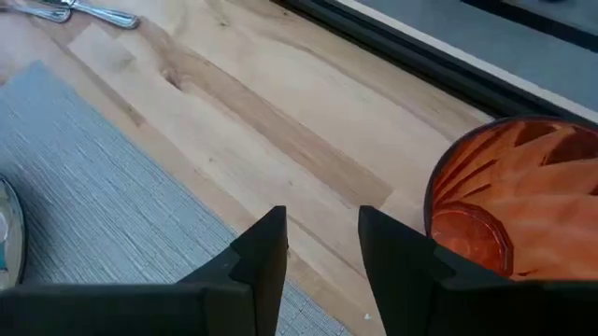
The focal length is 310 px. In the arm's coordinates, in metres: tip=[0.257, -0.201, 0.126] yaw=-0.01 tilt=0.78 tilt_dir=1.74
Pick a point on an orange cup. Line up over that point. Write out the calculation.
Orange cup: at (509, 210)
Going straight down, the gripper lands at: (340, 262)
Offset right in the image ≈ 0.111 m
Offset up in the image ≈ 0.027 m
Image right, in the arm's axes = (cos(yaw), sin(yaw)) = (cos(-0.01), sin(-0.01)) = (1.000, -0.010)
Image up, in the arm's axes = (-sin(yaw), cos(yaw)) = (0.010, 1.000)
Move = offset right · image right + offset up · image up = 0.111 · (1.000, -0.010) + 0.027 · (0.010, 1.000) = (0.111, 0.026) m
Target = tip + move = (0.257, -0.201) + (0.111, 0.026) = (0.368, -0.175) m
Distance to move = √(0.111² + 0.026²) = 0.114 m
Lined up to begin with (within 0.02 m)? 0.114 ≥ 0.02, so no
